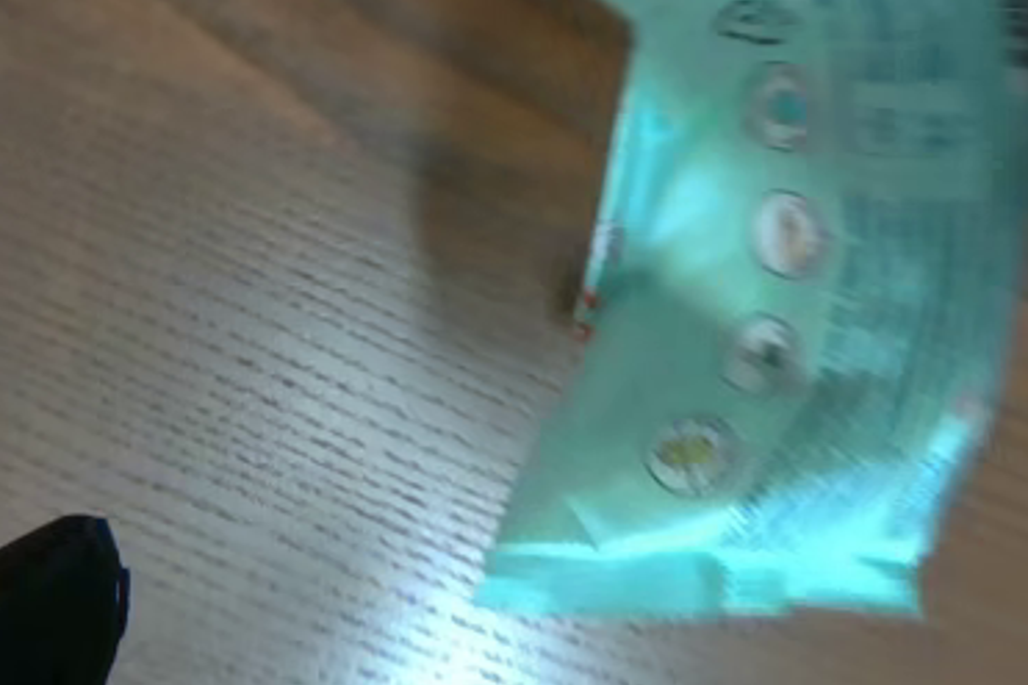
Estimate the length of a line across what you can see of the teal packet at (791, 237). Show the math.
Real size ≈ 6.3 cm
Edge pixels: (599, 216), (1021, 262)
Apparent size = √((1021 − 599)² + (262 − 216)²) = 424 px
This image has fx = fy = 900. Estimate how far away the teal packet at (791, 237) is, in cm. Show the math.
Depth = focal length × real size / apparent size = 900 × 6.3 / 424 = 13.4 cm
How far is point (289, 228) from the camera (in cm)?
16.2
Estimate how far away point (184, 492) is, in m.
0.171
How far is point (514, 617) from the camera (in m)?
0.173
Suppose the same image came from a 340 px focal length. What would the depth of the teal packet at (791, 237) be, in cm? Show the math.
Depth = focal length × real size / apparent size = 340 × 6.3 / 424 = 5.1 cm
